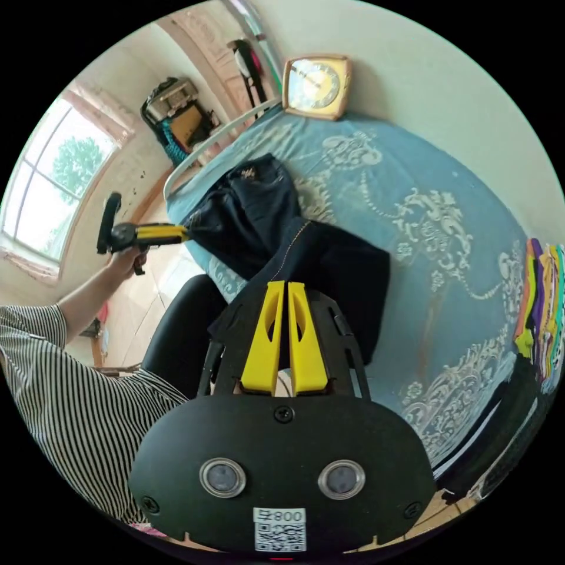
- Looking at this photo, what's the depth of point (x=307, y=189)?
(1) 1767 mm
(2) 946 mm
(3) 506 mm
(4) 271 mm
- (3) 506 mm
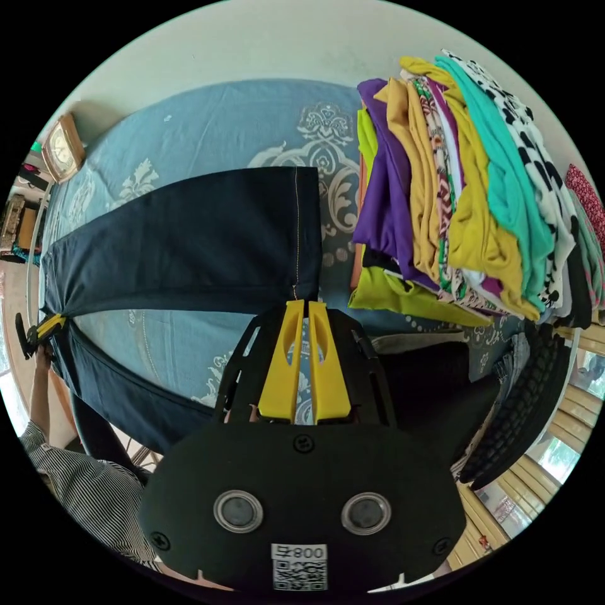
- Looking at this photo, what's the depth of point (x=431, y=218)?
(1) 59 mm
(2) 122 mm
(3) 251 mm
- (2) 122 mm
